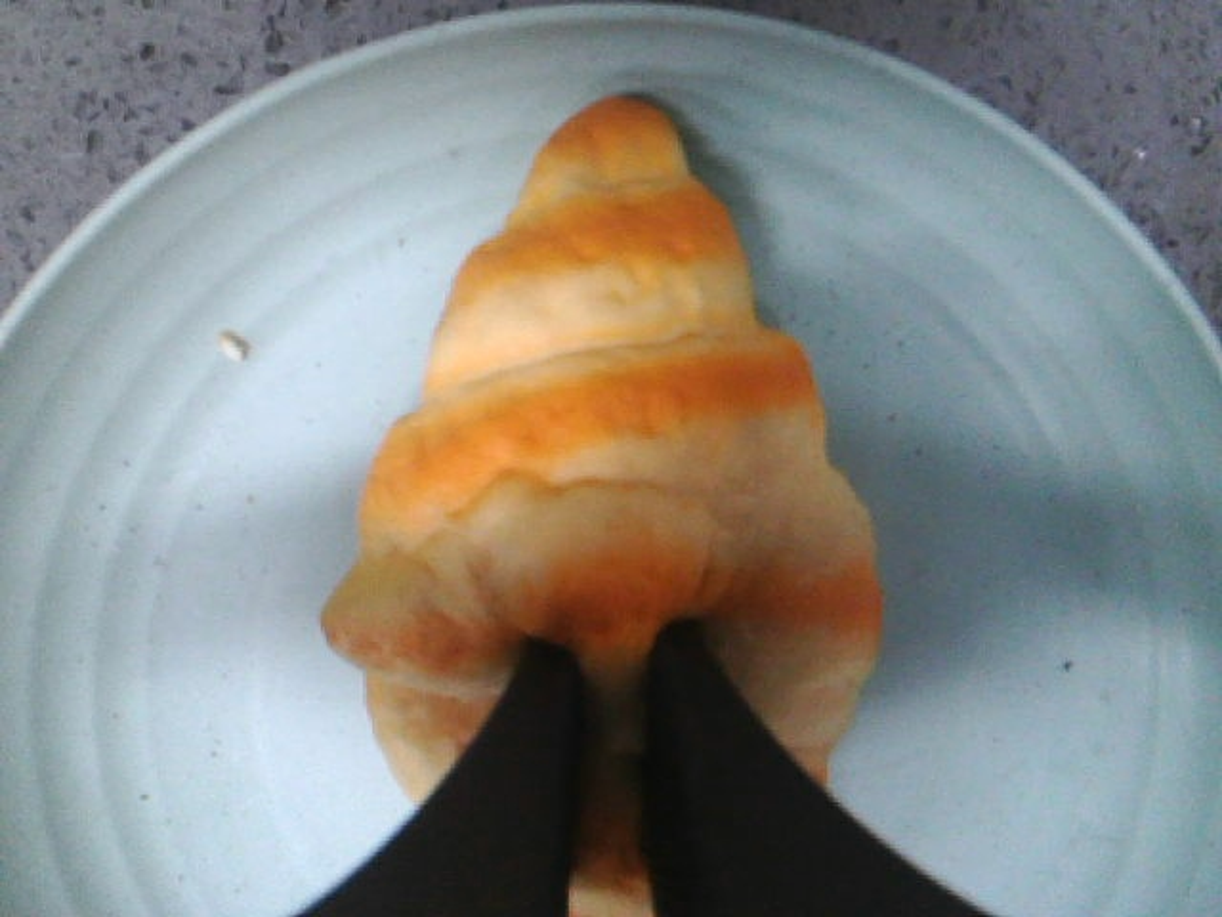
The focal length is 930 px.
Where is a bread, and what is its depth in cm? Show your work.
Location: (608, 472)
Endpoints: (349, 657), (818, 400)
Apparent size = sqrt((818 - 349)^2 + (657 - 400)^2) = 535 px
Real size: about 6.9 cm
Depth = focal length * real size / apparent size = 930 * 6.9 / 535 = 12.0 cm
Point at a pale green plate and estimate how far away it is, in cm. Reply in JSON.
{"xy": [1020, 377], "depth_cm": 15.6}
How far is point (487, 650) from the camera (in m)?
0.107
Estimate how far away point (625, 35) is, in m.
0.132
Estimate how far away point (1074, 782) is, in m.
0.164
